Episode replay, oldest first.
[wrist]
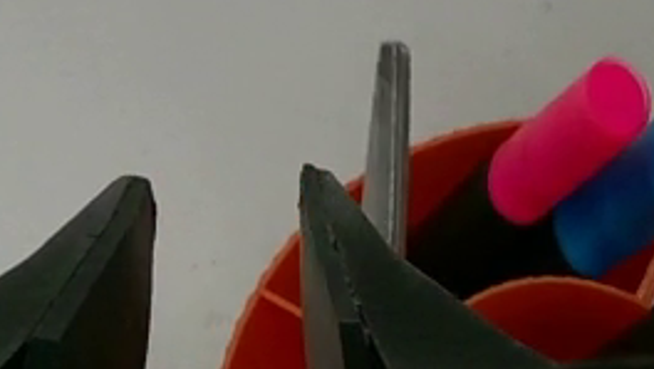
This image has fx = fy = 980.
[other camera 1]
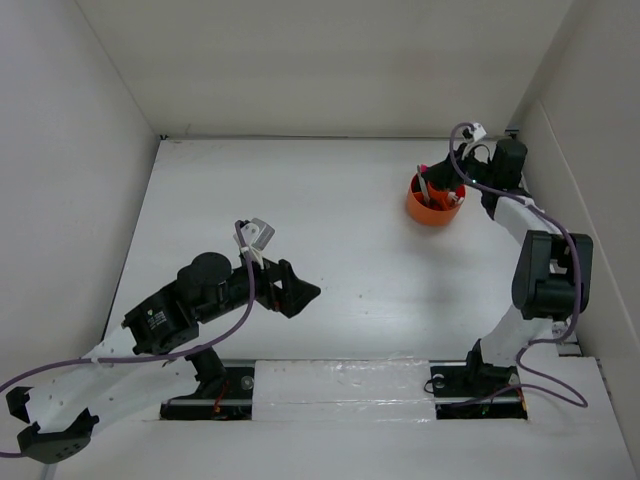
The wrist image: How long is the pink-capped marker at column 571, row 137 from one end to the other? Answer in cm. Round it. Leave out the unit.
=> 4
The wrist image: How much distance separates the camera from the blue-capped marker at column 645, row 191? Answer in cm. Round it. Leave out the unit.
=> 20
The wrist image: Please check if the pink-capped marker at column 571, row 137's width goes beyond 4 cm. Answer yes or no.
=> no
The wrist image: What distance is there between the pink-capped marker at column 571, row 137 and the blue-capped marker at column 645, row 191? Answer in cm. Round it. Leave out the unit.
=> 2
